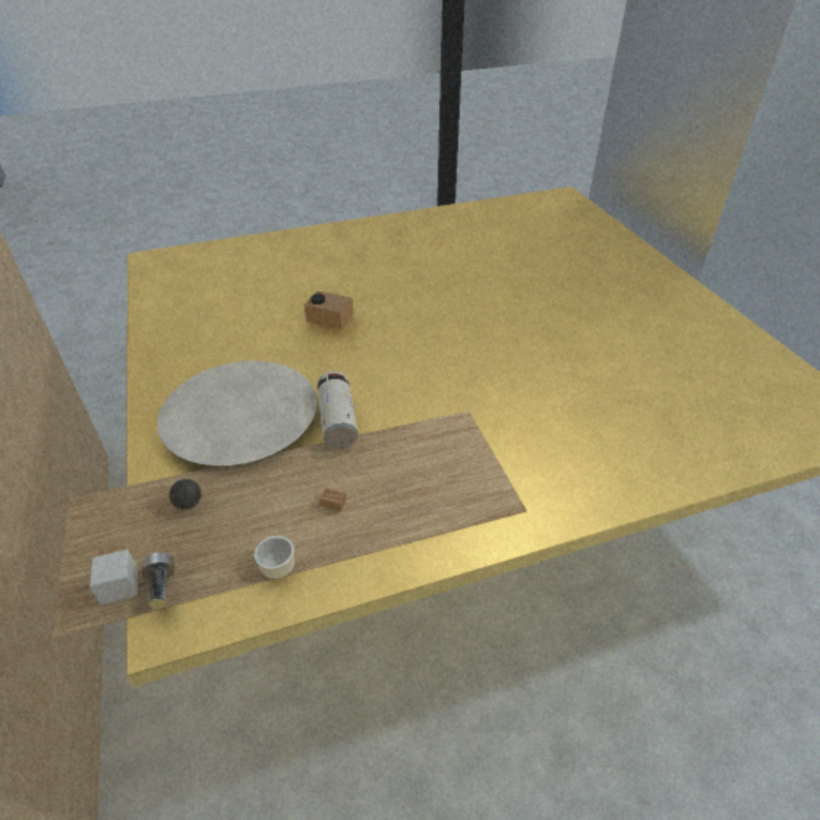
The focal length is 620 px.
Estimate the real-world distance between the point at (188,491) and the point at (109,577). 14.9 centimeters
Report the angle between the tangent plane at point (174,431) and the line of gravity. 80°
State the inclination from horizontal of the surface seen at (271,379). 14°
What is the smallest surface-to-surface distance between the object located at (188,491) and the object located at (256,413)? 4.1 centimeters
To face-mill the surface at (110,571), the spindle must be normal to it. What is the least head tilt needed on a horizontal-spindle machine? 89°
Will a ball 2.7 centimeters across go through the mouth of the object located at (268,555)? yes
